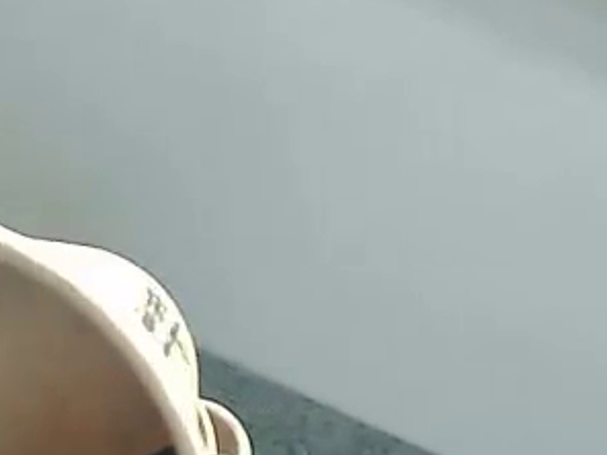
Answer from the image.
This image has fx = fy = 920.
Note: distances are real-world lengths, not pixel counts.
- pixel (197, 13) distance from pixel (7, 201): 156 mm
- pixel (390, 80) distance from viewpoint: 402 mm
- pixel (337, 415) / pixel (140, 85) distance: 192 mm
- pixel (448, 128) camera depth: 402 mm
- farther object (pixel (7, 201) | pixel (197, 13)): pixel (7, 201)
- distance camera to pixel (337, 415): 473 mm
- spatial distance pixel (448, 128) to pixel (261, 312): 137 mm
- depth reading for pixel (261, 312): 470 mm
